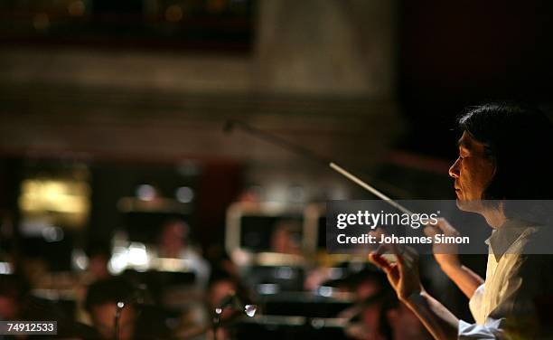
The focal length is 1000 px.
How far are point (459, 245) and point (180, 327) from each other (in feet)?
10.0

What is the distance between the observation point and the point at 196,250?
12859 millimetres

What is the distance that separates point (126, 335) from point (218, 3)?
7.73 metres

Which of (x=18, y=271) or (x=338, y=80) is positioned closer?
(x=18, y=271)

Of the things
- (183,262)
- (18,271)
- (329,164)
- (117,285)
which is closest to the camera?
(329,164)

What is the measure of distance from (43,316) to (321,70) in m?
7.68

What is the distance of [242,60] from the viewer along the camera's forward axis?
39.8 feet

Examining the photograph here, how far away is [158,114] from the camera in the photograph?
1198 centimetres

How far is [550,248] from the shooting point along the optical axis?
329 cm

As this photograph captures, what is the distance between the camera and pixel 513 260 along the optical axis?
10.6 ft

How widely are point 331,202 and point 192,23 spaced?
344 inches

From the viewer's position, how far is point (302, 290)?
28.7ft

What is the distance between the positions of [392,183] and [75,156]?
4964 mm

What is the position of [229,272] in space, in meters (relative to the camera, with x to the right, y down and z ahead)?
(-0.39, 0.86, 8.41)

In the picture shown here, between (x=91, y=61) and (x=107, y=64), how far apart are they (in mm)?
198

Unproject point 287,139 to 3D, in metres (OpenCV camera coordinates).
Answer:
(0.13, -0.36, 11.87)

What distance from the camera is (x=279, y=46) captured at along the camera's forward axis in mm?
12055

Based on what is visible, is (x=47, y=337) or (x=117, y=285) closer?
(x=47, y=337)

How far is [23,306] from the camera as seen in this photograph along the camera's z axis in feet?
17.2

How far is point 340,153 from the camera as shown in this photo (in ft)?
39.2

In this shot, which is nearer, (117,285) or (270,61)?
(117,285)

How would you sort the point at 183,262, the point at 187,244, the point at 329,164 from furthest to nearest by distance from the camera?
the point at 187,244
the point at 183,262
the point at 329,164

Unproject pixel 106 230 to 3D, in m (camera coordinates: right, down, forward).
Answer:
(-2.38, 0.84, 14.02)
